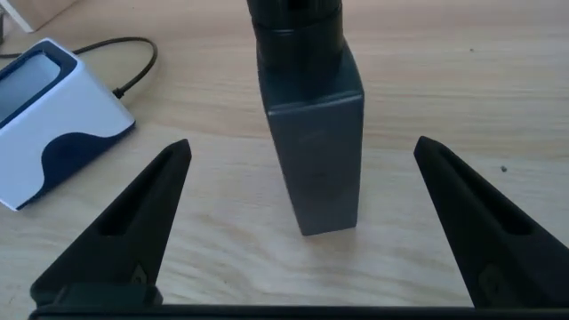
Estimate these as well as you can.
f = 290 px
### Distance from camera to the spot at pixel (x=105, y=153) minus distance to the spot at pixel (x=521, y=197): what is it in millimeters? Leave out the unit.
88

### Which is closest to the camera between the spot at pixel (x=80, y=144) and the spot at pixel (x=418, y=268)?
spot at pixel (x=418, y=268)

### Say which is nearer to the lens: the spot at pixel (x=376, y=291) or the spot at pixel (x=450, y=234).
spot at pixel (x=450, y=234)

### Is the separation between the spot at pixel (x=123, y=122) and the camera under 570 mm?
yes

